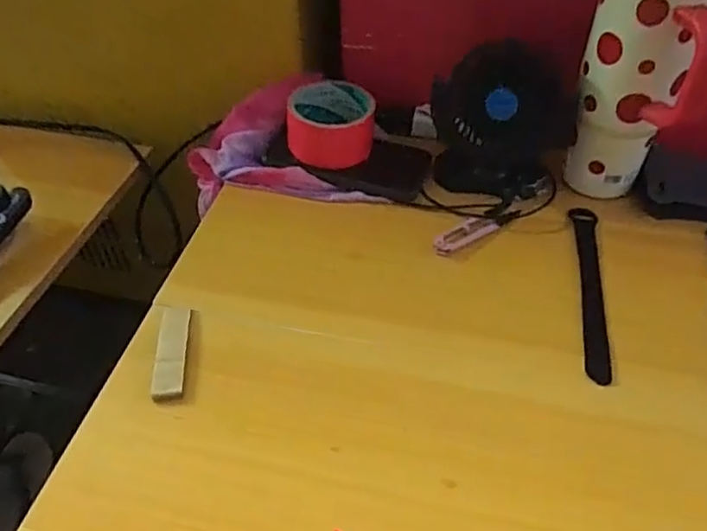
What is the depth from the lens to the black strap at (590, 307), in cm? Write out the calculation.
Opposite edges: (582, 207), (601, 385)
True span across the view ~ 15.1 cm
Apparent span = sqrt((601 - 582)**2 + (385 - 207)**2) = 179 px
Focal length ~ 610 px
Distance = focal length * true span / apparent span = 610 * 15.1 / 179 = 51.5 cm
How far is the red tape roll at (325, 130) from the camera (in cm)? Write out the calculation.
Opposite edges: (286, 124), (374, 124)
True span across the view ~ 8.8 cm
Apparent span = 374 - 286 = 88 px
Distance = focal length * true span / apparent span = 610 * 8.8 / 88 = 61.0 cm
